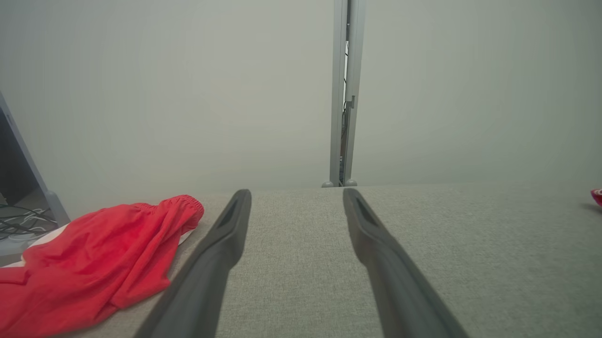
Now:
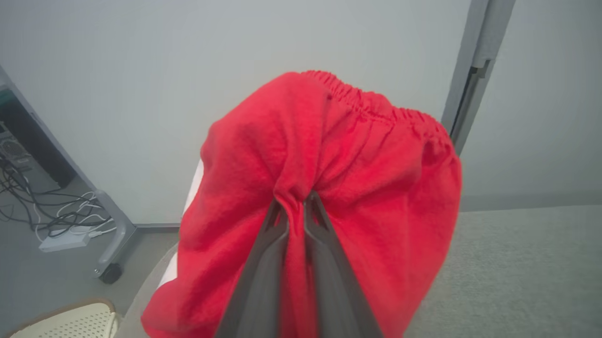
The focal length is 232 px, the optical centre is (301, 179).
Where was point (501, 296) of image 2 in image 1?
[337, 207]
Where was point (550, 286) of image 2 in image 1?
[372, 204]
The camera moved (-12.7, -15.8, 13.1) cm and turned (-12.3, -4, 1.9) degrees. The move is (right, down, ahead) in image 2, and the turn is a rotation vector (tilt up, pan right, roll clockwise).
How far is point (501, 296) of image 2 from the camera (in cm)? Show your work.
Match in image 1: (337, 207)
Lens distortion: too large to triangulate
Estimated depth ~ 23.1 cm
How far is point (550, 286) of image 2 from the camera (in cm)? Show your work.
Match in image 1: (372, 204)
Lens distortion: too large to triangulate
Estimated depth ~ 23.2 cm
